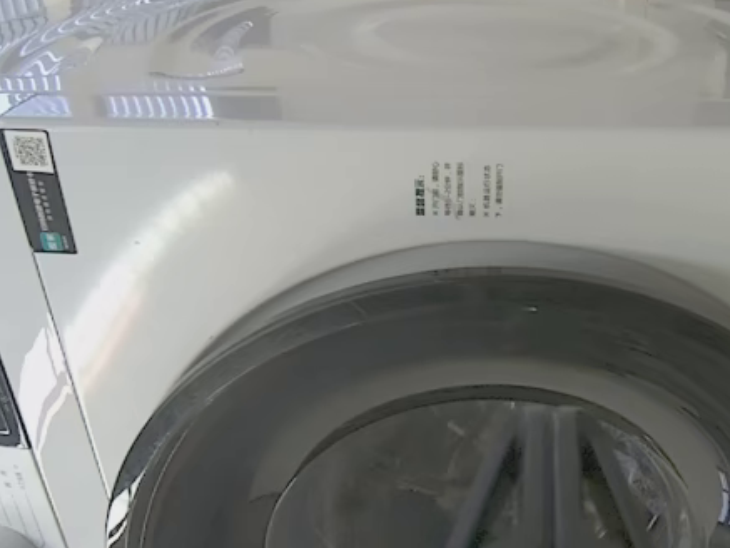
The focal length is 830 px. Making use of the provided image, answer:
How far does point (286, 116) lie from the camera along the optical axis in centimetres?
42.0

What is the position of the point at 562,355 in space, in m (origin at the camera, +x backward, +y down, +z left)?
(-0.402, 0.041, -0.098)

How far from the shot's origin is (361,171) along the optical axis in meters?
0.415

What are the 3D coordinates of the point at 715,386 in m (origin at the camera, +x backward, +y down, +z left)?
(-0.397, 0.058, -0.179)

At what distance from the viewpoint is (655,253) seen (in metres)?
0.411

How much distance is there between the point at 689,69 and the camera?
18.83 inches

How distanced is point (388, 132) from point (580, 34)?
0.236m

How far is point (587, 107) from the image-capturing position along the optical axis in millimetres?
417

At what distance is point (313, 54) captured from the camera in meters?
0.530

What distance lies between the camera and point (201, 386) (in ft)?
1.439

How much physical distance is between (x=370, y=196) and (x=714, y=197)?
0.174m

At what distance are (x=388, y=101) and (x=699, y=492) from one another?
0.941 ft

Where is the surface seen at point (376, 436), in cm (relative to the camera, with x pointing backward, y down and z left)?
(-48.8, 9.6, -0.8)

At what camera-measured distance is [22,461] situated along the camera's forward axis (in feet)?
1.752

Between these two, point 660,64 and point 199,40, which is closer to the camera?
point 660,64

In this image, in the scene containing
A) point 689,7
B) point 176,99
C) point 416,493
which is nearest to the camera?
point 176,99

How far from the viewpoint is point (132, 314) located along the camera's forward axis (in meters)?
0.471

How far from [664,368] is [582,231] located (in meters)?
0.082

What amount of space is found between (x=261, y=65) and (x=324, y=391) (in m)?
0.201

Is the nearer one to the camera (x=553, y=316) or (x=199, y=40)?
(x=553, y=316)

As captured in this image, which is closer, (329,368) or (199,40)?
(329,368)

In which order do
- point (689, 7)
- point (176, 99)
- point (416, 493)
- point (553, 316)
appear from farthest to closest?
point (689, 7) > point (416, 493) > point (176, 99) > point (553, 316)

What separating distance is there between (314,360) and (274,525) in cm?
14.8
